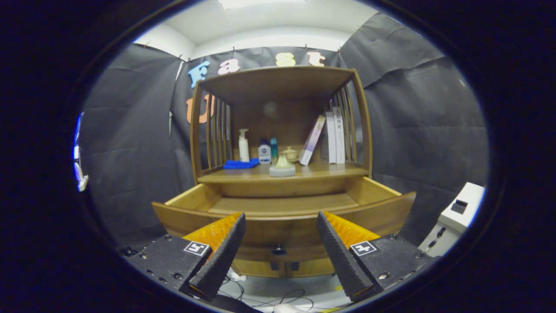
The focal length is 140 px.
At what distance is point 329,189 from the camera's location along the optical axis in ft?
1.612

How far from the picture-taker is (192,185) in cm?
105.6

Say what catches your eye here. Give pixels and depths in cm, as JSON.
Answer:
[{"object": "blue cloth", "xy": [241, 164], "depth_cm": 57.8}, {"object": "white pump bottle", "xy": [244, 145], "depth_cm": 63.5}, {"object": "pale lidded jar", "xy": [291, 155], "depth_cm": 64.0}, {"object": "counter", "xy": [330, 171], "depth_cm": 40.9}]

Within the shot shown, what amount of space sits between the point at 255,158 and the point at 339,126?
43.7 centimetres

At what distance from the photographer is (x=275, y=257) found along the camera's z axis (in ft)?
0.634

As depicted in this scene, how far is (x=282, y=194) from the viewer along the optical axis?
494 millimetres

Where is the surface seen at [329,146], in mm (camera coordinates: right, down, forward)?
(192, -56, 544)

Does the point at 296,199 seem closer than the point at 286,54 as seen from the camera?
Yes

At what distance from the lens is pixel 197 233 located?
0.271ft

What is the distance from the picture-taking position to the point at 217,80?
372 mm

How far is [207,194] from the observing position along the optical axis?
0.394m

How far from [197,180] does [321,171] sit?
395 millimetres

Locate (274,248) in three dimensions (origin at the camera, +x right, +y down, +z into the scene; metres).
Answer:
(-0.013, 0.173, 0.189)

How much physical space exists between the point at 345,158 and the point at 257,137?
0.444 meters

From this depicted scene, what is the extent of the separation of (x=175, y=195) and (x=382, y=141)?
5.806 ft

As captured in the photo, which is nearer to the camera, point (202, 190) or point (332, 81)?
point (202, 190)

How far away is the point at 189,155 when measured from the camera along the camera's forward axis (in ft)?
3.423

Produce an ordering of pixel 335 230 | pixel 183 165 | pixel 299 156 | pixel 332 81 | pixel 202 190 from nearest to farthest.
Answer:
pixel 335 230, pixel 202 190, pixel 332 81, pixel 299 156, pixel 183 165
